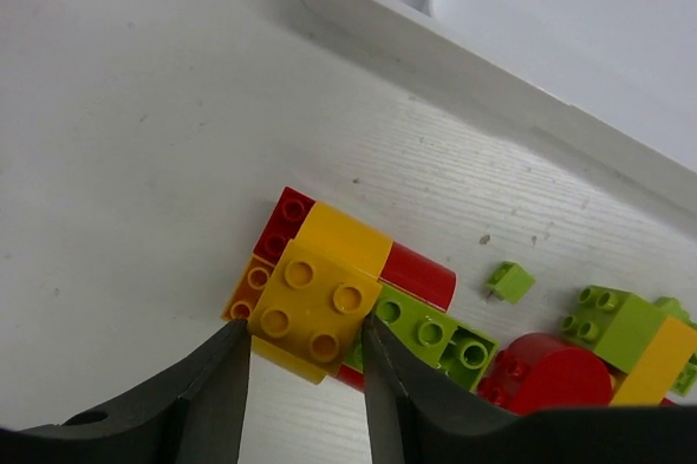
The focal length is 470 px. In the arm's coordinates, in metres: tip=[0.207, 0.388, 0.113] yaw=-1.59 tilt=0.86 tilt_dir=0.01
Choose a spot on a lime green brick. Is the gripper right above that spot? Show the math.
Lime green brick: pixel (612, 322)
Where the gripper would land: (306, 326)
Gap right in the picture ≈ 0.131 m
Gap up in the picture ≈ -0.007 m
Picture right, in the arm's axes = (cos(yaw), sin(yaw)) = (cos(-1.59), sin(-1.59)) = (-0.019, -1.000)
Picture up, in the arm's axes = (-sin(yaw), cos(yaw)) = (1.000, -0.019)
Move = gap right · picture right + gap up · picture up = 0.131 · (-0.019, -1.000) + (-0.007) · (1.000, -0.019) = (-0.009, -0.131) m
New position = tip + move = (0.207, 0.388) + (-0.009, -0.131) = (0.198, 0.257) m
Distance to move = √((-0.009)² + (-0.131)²) = 0.131 m
Lined up (within 0.02 m)? 0.131 ≥ 0.02, so no
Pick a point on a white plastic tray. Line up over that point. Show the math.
White plastic tray: pixel (586, 61)
Where the gripper would land: (306, 326)
Gap right in the picture ≈ 0.131 m
Gap up in the picture ≈ 0.116 m
Picture right, in the arm's axes = (cos(yaw), sin(yaw)) = (cos(-1.59), sin(-1.59)) = (-0.019, -1.000)
Picture up, in the arm's axes = (-sin(yaw), cos(yaw)) = (1.000, -0.019)
Move = gap right · picture right + gap up · picture up = 0.131 · (-0.019, -1.000) + 0.116 · (1.000, -0.019) = (0.114, -0.133) m
New position = tip + move = (0.207, 0.388) + (0.114, -0.133) = (0.321, 0.255) m
Distance to move = √(0.114² + (-0.133)²) = 0.175 m
Already lined up (within 0.02 m)? 0.175 ≥ 0.02, so no
